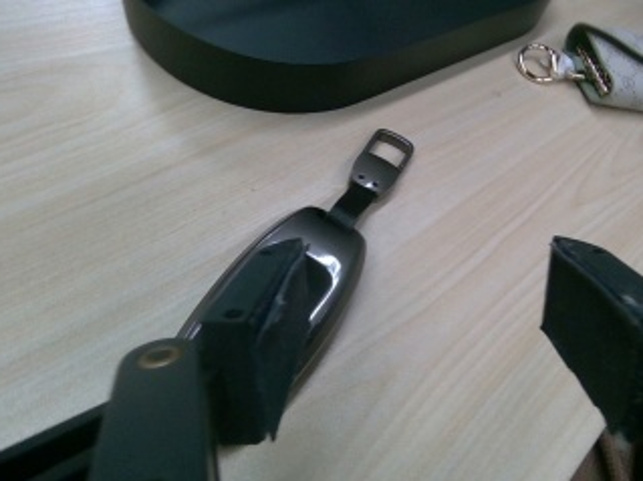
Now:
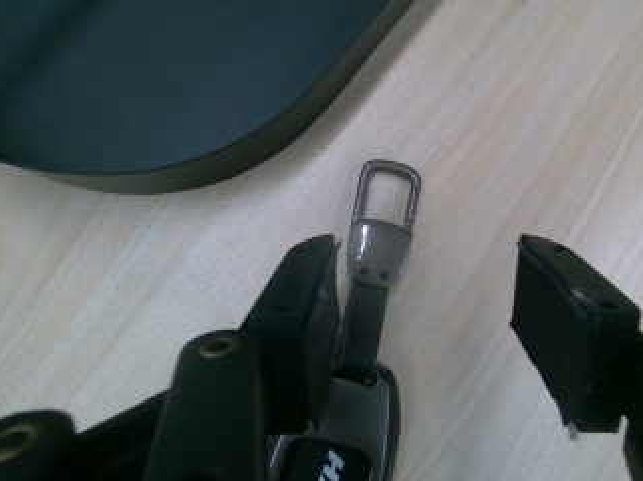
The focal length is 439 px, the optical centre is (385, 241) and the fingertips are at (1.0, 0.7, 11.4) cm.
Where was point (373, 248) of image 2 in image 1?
[372, 168]
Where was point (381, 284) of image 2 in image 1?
[371, 189]
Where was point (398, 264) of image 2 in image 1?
[386, 185]
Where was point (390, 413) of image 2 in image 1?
[353, 258]
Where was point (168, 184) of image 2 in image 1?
[239, 93]
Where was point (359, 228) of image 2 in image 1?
[365, 156]
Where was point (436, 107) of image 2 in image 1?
[433, 123]
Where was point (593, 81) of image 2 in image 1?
[539, 144]
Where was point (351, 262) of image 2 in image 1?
[354, 170]
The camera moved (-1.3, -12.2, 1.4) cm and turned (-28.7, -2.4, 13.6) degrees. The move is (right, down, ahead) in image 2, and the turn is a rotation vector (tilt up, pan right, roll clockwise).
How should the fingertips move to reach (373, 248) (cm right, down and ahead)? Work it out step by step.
Match in image 1: (372, 168)
Lens distortion: small
Corrected for the turn = (372, 168) rotated by (28.7, 2.4, -13.6) degrees = (338, -96)
Disparity in y = -96 - 248 = -344 px
Pixels from centre = -96 - 241 = -337 px
Depth = (focal length · move down - pixels from centre · move ahead) / disparity = (439 · (-12.2) - (-337) · 1.4) / (-344) = (-5355.8 - (-471.8)) / (-344) = -4884 / (-344) = 14.2 cm
Right of the camera = (x - centre x) · depth / focal length = (373 - 385) · 14.2 / 439 = -0.4 cm
Down from the camera = (y - centre y) · depth / focal length = (248 - 241) · 14.2 / 439 = 0.2 cm
Offset = (right, down, depth) - fingertips = (-0.4, 0.2, 14.2) - (1.0, 0.7, 11.4) = (-1.4, -0.5, 2.8) cm
Between the fingers? no
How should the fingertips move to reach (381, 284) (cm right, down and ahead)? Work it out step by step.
Match in image 1: (371, 189)
Lens distortion: small
Corrected for the turn = (371, 189) rotated by (28.7, 2.4, -13.6) degrees = (344, -65)
Disparity in y = -65 - 284 = -349 px
Pixels from centre = -65 - 241 = -306 px
Depth = (focal length · move down - pixels from centre · move ahead) / disparity = (439 · (-12.2) - (-306) · 1.4) / (-349) = (-5355.8 - (-428.4)) / (-349) = -4927.4 / (-349) = 14.1 cm
Right of the camera = (x - centre x) · depth / focal length = (381 - 385) · 14.1 / 439 = -0.1 cm
Down from the camera = (y - centre y) · depth / focal length = (284 - 241) · 14.1 / 439 = 1.4 cm
Offset = (right, down, depth) - fingertips = (-0.1, 1.4, 14.1) - (1.0, 0.7, 11.4) = (-1.1, 0.7, 2.7) cm
Between the fingers? no
